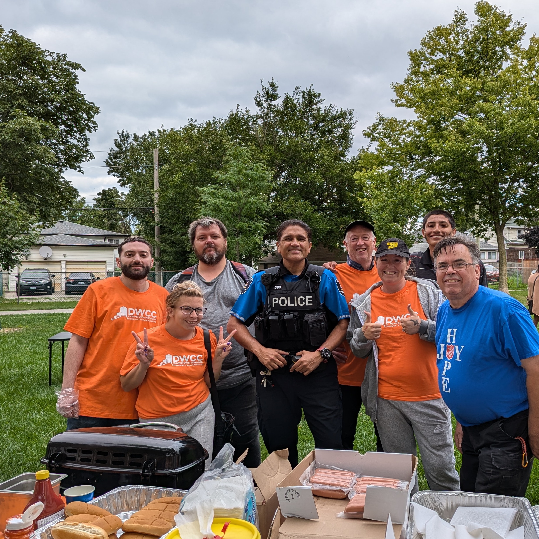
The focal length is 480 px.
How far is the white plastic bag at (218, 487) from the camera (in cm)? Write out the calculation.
Opposite edges: (226, 443), (226, 517)
Real size ≈ 26.9 cm
Size in pixels = 517 − 443 = 74 px
Depth = focal length × real size ÷ size in pixels = 480 × 26.9 ÷ 74 = 174.5 cm
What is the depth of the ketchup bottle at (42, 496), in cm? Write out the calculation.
Opposite edges: (35, 472), (54, 513)
Real size ≈ 16.5 cm
Size in pixels = √((54 − 35)² + (513 − 472)²) = 45 px
Depth = focal length × real size ÷ size in pixels = 480 × 16.5 ÷ 45 = 176.0 cm
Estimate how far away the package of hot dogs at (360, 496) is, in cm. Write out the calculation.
Opposite edges: (339, 516), (395, 479)
Real size ≈ 28.6 cm
Size in pixels = √((395 − 339)² + (516 − 479)²) = 67 px
Depth = focal length × real size ÷ size in pixels = 480 × 28.6 ÷ 67 = 204.9 cm
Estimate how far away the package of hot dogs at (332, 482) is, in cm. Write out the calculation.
Opposite edges: (300, 478), (354, 493)
Real size ≈ 24.4 cm
Size in pixels = √((354 − 300)² + (493 − 478)²) = 56 px
Depth = focal length × real size ÷ size in pixels = 480 × 24.4 ÷ 56 = 209.1 cm
